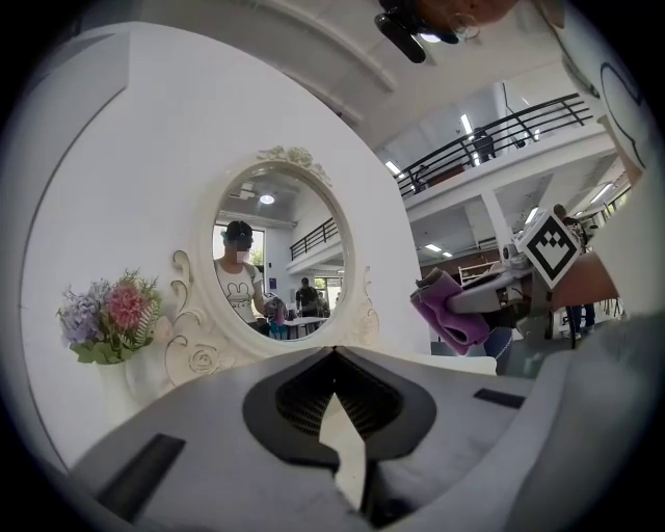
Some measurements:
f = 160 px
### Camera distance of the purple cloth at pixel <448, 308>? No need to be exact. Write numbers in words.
Twenty centimetres.

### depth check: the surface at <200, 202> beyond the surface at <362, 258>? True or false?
False.

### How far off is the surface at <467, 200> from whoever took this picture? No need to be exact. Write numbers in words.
Two hundred ten centimetres.

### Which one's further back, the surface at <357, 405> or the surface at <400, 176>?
The surface at <400, 176>.

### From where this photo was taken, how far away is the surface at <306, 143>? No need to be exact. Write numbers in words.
Fifty-eight centimetres.

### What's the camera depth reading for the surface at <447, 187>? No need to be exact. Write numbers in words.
Two hundred thirty-one centimetres.

